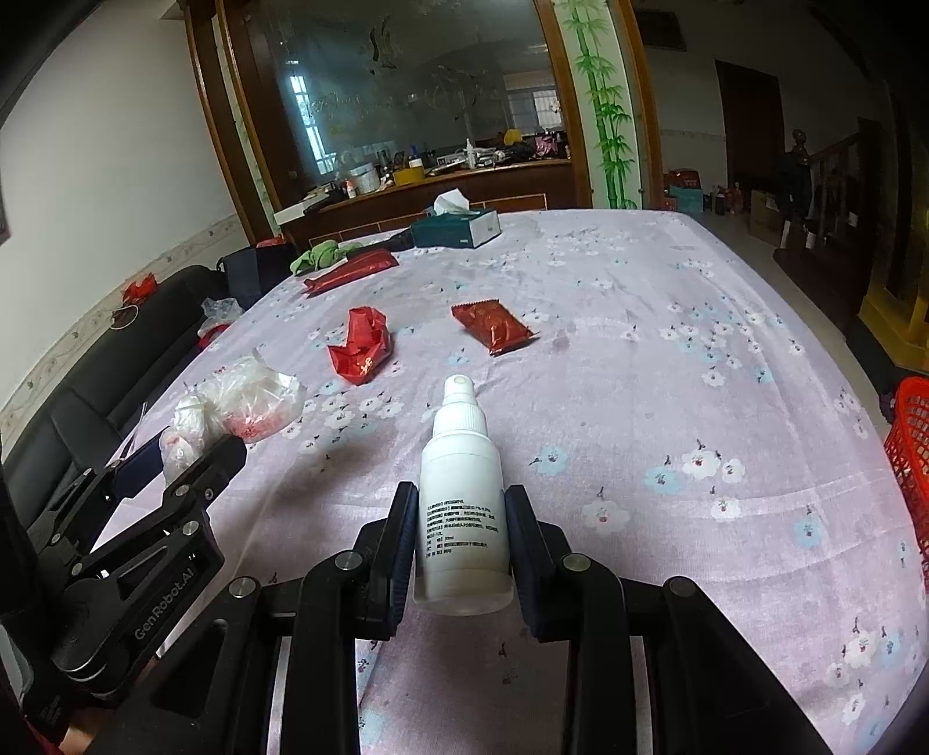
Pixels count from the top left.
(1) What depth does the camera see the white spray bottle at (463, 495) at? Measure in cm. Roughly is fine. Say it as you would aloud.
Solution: Eleven centimetres.
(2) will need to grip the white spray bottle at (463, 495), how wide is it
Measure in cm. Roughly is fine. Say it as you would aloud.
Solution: Three centimetres.
